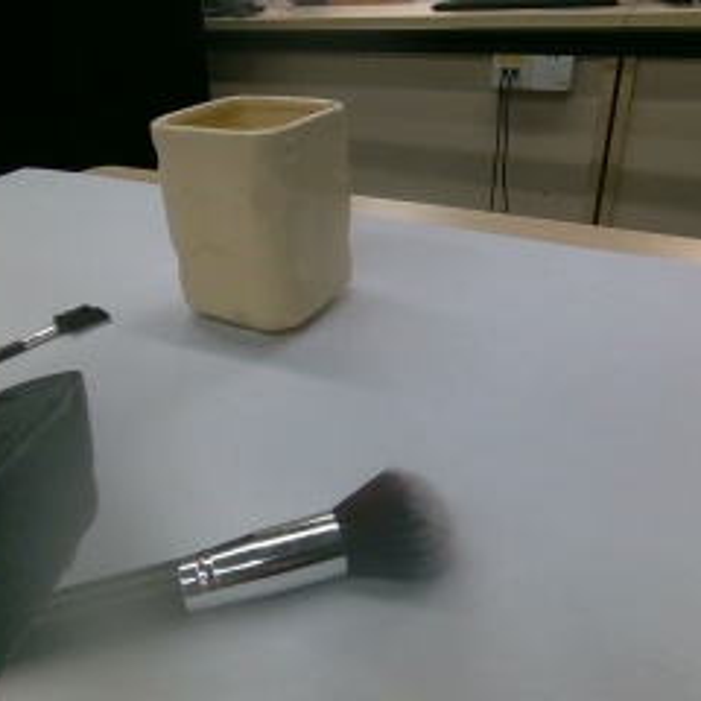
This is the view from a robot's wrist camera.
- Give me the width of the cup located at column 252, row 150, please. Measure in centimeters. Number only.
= 9.6
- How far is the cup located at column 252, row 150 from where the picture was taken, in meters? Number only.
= 0.288
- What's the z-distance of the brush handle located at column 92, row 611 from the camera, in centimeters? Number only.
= 19.6
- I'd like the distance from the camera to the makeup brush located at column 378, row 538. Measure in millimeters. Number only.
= 201
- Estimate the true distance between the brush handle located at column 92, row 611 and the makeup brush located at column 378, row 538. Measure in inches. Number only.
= 3.6
